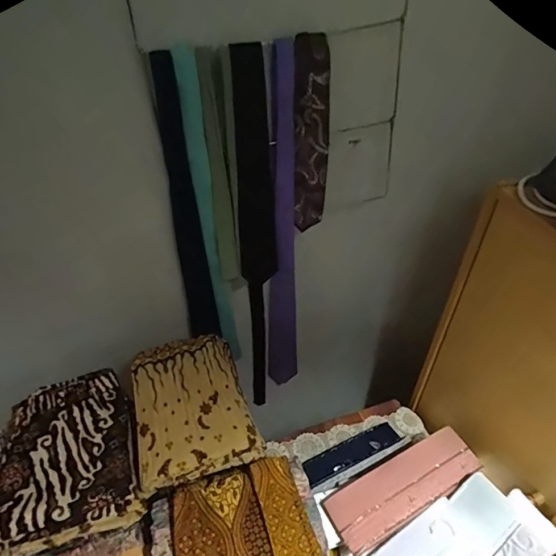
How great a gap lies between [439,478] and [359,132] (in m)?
0.648

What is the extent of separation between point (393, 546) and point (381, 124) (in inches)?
29.63

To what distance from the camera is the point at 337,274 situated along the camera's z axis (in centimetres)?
99.2

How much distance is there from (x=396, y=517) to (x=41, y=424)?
61.4 centimetres

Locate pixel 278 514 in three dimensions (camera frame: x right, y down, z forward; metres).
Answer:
(0.001, 0.355, 0.625)

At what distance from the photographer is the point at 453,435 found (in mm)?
796

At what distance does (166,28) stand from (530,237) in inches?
27.15

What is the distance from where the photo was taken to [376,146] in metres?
0.814

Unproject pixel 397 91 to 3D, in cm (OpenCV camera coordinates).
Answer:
(21.6, -33.7, 75.1)

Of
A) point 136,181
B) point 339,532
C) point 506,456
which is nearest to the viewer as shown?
point 339,532

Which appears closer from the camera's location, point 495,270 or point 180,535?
point 180,535

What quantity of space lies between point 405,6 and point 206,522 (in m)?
0.873

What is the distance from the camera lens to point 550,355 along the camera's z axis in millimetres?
667

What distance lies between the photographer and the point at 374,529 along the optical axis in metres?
0.682

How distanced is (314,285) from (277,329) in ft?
0.588

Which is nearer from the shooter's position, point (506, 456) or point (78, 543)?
point (78, 543)

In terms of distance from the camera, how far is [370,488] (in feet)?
2.392

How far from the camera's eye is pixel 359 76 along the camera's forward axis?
0.713 metres

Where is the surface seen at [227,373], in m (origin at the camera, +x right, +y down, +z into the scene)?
(-0.095, 0.179, 0.783)

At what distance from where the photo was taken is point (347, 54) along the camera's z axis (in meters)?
0.681

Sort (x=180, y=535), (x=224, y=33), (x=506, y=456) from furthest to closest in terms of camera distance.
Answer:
(x=224, y=33)
(x=506, y=456)
(x=180, y=535)

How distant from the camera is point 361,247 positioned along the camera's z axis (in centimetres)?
95.2

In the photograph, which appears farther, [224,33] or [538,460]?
[224,33]
